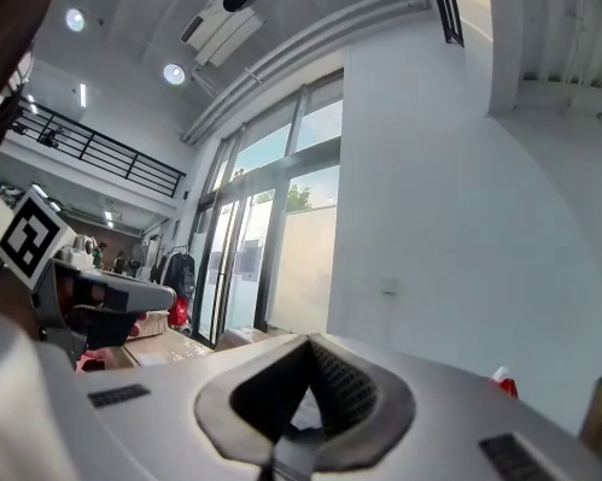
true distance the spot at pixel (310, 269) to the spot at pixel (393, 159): 1.16 meters
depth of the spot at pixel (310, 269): 1.70 meters
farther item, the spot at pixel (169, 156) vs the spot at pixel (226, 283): the spot at pixel (169, 156)
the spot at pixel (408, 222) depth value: 0.96 meters
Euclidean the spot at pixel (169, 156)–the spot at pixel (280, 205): 3.65 meters
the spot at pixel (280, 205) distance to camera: 2.17 meters
